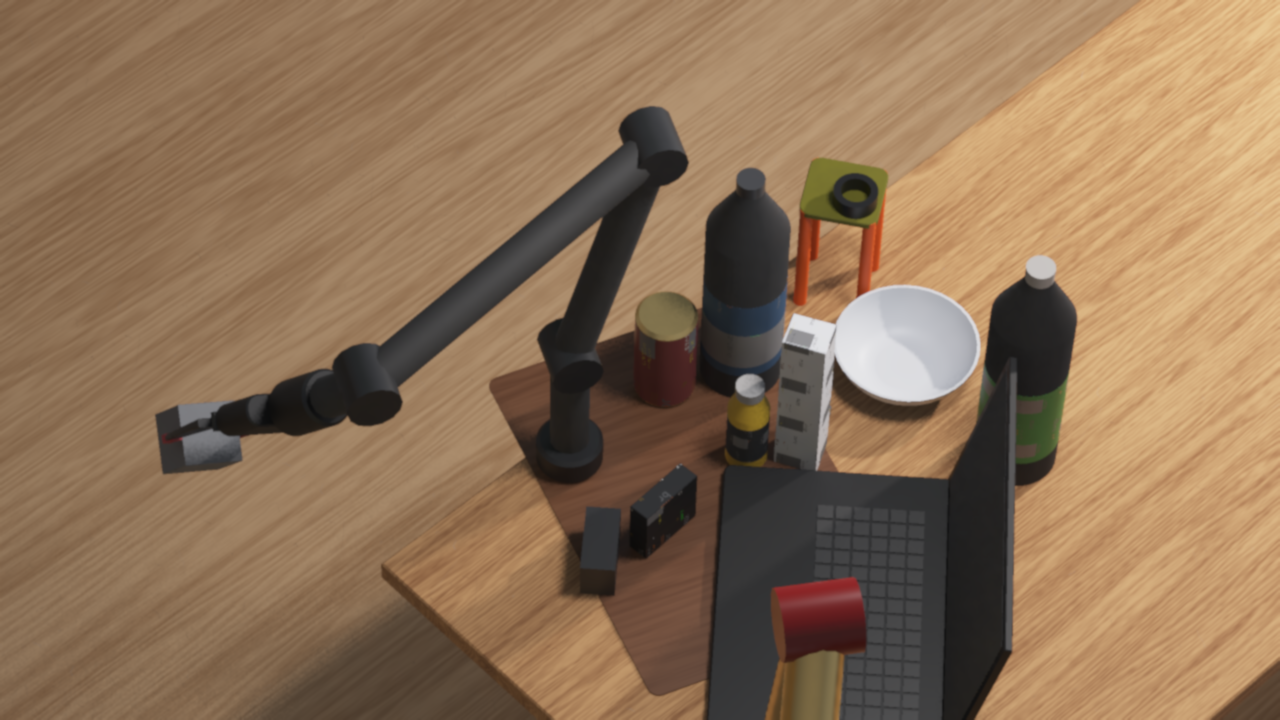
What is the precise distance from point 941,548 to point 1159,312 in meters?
0.411

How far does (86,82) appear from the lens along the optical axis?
5.614 metres

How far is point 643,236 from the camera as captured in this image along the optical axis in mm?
5469

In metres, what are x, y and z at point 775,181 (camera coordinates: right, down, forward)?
(0.176, -0.232, 5.529)

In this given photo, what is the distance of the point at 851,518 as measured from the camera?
441.4 cm

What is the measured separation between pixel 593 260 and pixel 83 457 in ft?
4.038

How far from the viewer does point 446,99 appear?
18.394 ft

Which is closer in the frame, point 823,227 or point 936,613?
point 936,613

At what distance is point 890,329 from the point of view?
180.08 inches

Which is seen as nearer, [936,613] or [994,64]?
[936,613]

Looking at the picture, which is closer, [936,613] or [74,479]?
[936,613]

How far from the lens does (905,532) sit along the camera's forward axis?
440.3 centimetres

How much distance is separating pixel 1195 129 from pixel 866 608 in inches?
30.30

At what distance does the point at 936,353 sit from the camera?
4560 millimetres

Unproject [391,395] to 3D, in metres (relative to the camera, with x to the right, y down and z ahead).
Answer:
(-0.232, 0.033, 3.975)

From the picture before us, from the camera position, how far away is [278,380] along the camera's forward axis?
531.7 cm

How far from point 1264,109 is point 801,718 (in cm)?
137.8
